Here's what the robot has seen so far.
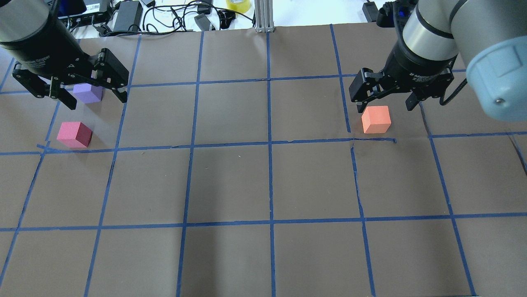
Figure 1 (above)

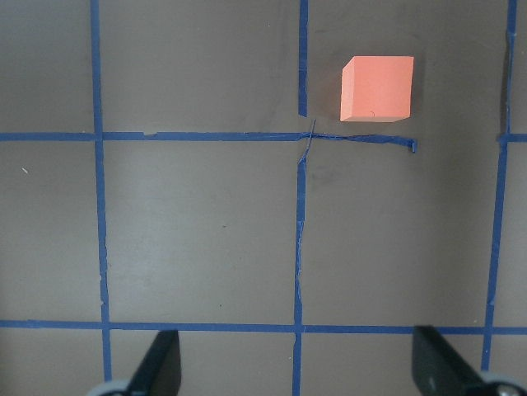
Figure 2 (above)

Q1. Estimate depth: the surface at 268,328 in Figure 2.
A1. 0.485 m

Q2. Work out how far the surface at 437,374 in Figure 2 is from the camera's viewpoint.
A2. 0.125 m

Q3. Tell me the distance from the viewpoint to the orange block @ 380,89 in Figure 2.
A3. 0.388 m

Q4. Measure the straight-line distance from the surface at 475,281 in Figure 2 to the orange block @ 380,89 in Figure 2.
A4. 0.271 m

